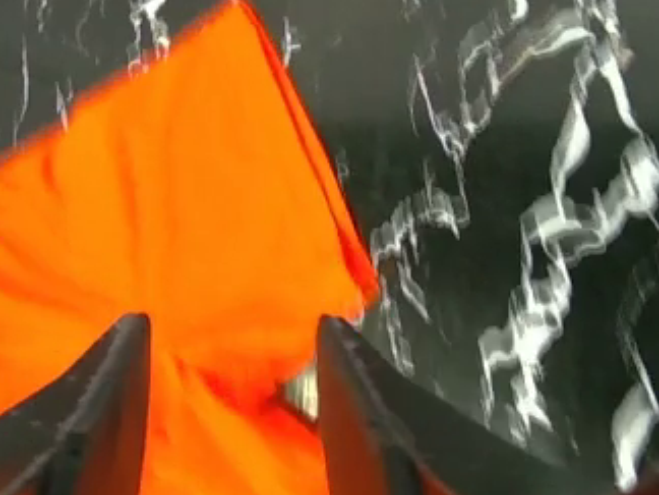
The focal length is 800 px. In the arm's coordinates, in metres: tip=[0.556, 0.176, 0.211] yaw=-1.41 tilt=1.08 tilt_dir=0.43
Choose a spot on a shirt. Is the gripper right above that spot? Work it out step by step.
Shirt: pixel (131, 221)
Spot straight below the gripper: (458, 338)
Error right in the image ≈ -0.154 m
Error up in the image ≈ 0.059 m
Image right, in the arm's axes = (cos(yaw), sin(yaw)) = (cos(-1.41), sin(-1.41)) = (0.160, -0.987)
Image up, in the arm's axes = (-sin(yaw), cos(yaw)) = (0.987, 0.160)
Move = error right × image right + error up × image up = -0.154 × (0.160, -0.987) + 0.059 × (0.987, 0.160) = (0.034, 0.161) m
New position = tip + move = (0.556, 0.176) + (0.034, 0.161) = (0.590, 0.337) m
Distance to move = √(0.034² + 0.161²) = 0.165 m
Lined up (within 0.02 m)? 0.165 ≥ 0.02, so no
